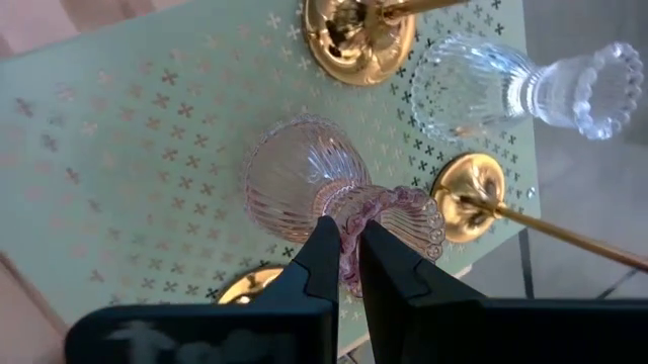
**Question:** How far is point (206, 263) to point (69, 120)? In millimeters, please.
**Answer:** Straight line: 93 mm.

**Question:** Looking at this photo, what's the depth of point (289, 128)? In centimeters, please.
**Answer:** It's roughly 16.7 cm from the lens.

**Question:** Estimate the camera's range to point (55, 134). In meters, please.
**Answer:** I'd estimate 0.138 m.

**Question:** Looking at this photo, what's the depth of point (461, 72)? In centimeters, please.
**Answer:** I'd estimate 20.9 cm.

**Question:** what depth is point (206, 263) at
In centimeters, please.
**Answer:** 17.9 cm or so.

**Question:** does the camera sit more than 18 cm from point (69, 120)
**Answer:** No.

